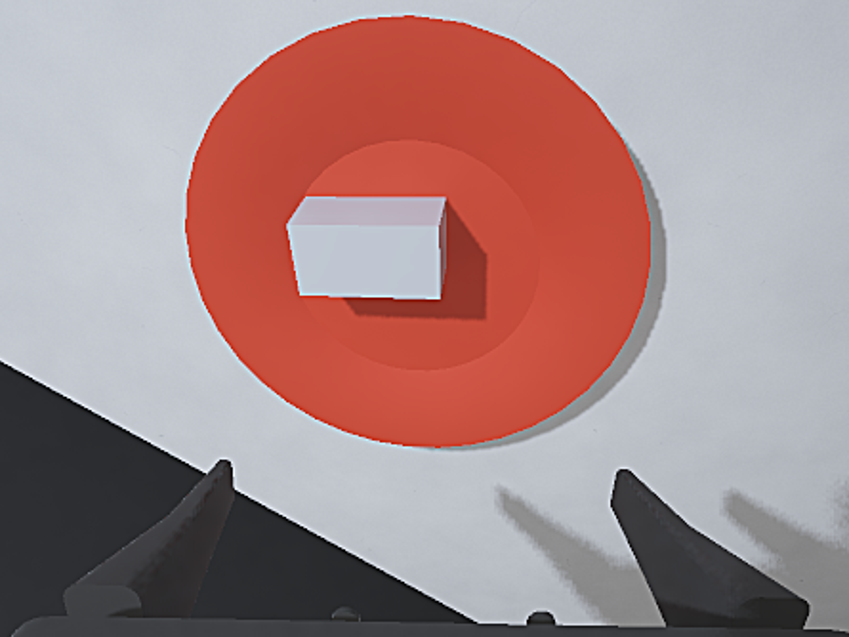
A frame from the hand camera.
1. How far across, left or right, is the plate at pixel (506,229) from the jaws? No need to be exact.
right: 3 centimeters
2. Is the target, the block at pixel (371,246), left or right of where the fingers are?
left
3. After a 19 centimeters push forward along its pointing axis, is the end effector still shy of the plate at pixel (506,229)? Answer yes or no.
no
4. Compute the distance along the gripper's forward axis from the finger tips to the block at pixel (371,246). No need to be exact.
7 centimeters
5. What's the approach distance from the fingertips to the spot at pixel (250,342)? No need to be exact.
12 centimeters
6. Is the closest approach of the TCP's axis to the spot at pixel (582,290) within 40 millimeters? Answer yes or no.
no
